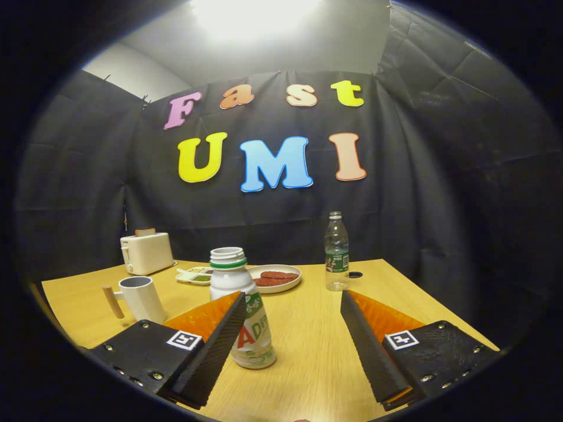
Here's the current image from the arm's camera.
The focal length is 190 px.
**Question:** Distance between point (344, 135) and the wooden table at (316, 357) please
Give it in mm. A rough figure will do. Answer in JSON.
**Answer:** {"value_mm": 1098}

**Question:** From where this photo was taken, how far away is the small dark round disc at (355, 274)? Give it in mm. A rough figure will do. Answer in JSON.
**Answer:** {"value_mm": 553}

**Question:** how far away is the white cup at (143, 298) from the camera in this shot
Give it in mm. A rough figure will do. Answer in JSON.
**Answer:** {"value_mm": 256}

